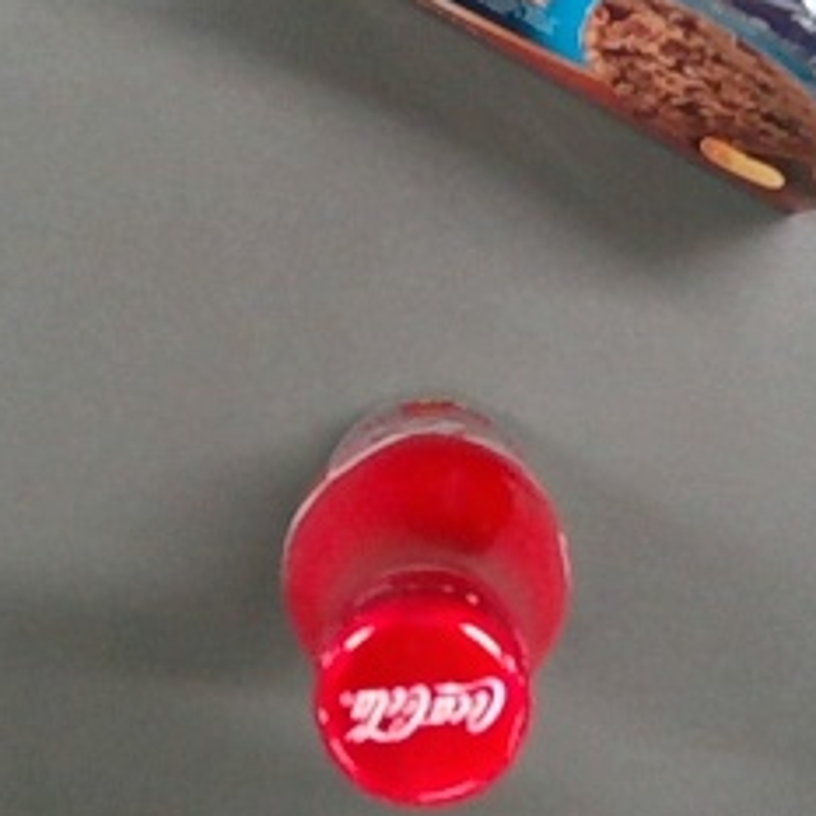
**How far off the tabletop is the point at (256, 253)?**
0.0 cm

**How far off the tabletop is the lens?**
34.8 cm

